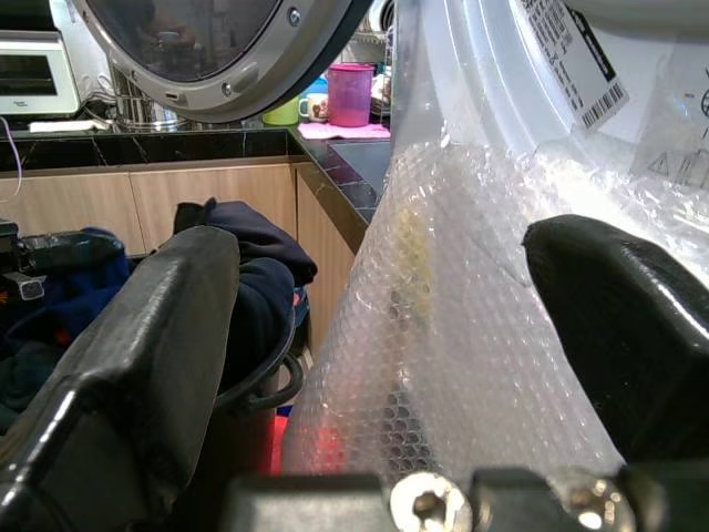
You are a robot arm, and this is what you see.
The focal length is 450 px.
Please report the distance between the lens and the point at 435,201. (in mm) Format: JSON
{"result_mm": 226}
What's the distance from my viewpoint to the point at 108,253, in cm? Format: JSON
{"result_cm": 36.9}
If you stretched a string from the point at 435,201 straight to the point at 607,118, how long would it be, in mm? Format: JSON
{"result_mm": 87}
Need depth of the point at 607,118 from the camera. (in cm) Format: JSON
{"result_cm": 15.6}
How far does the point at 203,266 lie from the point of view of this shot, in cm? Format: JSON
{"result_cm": 7.4}
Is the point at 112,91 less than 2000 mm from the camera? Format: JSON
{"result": true}
